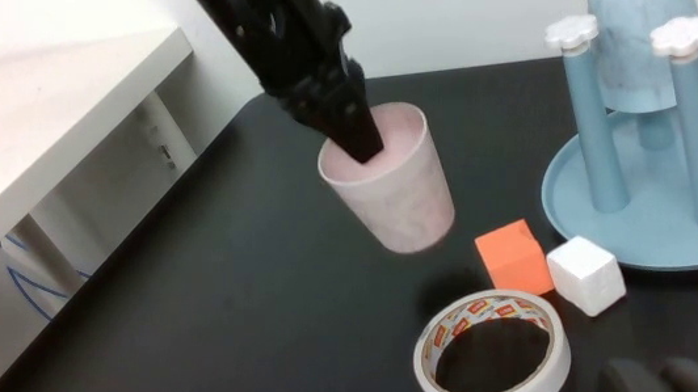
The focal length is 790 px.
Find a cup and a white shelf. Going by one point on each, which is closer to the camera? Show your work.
Cup: at (394, 186), depth ≈ 49.2 cm
White shelf: at (37, 137), depth ≈ 88.7 cm
Compare the depths: 49.2 < 88.7
Closer: cup
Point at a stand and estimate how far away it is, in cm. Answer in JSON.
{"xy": [601, 231], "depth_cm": 50.0}
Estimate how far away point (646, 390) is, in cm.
10.0
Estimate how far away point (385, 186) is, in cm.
49.0
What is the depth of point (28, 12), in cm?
111.4
